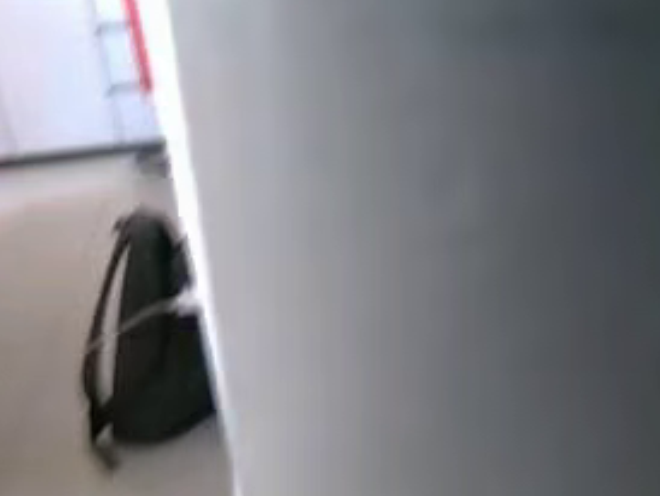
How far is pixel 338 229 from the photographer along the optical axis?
0.180 feet

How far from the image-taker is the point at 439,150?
0.05 m

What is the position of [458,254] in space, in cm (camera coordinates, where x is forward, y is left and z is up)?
(5.2, -0.7, 0.0)

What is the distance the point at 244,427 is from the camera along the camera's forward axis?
0.07 m

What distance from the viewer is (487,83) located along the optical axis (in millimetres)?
50

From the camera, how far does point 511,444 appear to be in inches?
2.06

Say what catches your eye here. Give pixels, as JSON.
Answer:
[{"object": "dark backpack", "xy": [152, 333]}]

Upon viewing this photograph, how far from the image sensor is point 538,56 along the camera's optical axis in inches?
1.92

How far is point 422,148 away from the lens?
5.2 centimetres

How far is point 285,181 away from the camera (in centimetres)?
5.6

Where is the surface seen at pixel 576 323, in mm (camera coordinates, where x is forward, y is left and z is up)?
(50, -13, -4)
